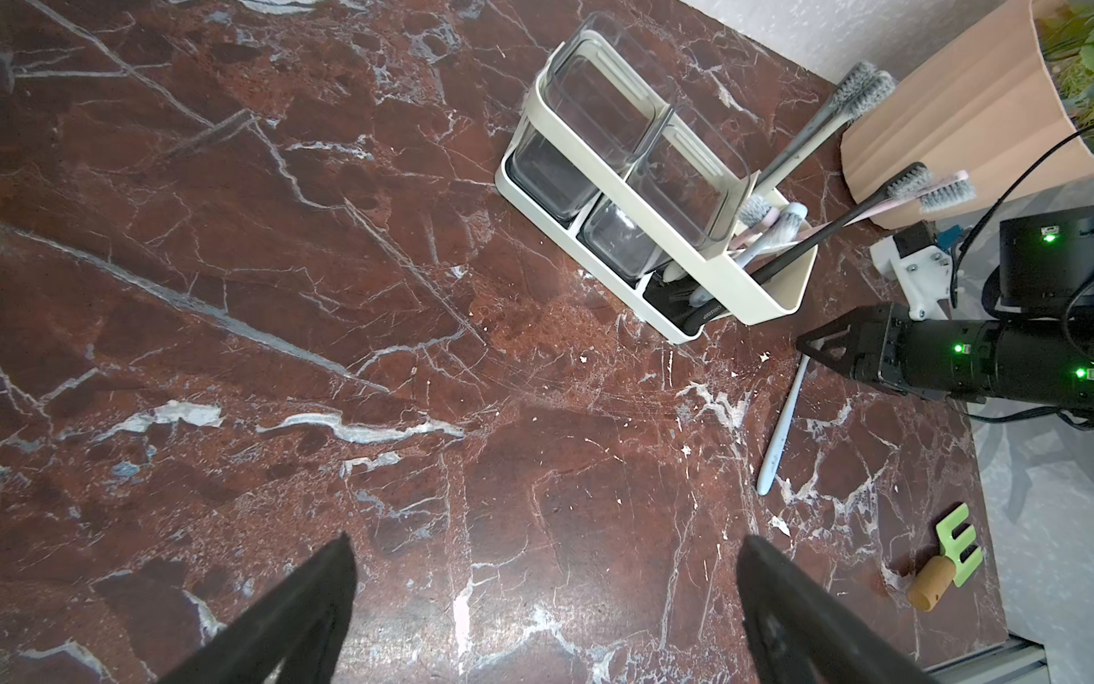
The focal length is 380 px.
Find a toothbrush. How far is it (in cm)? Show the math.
Position in the image: (772, 457)
Endpoints: (760, 495), (806, 356)
Size in the image = √((806 - 760)² + (495 - 356)²) = 146 px
Actual size ≈ 15.9 cm
Distance = focal length · actual size / size in the image = 380 · 15.9 / 146 = 41.4 cm
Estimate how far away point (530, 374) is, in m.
0.307
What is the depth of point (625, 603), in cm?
30.6
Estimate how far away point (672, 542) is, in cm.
33.1
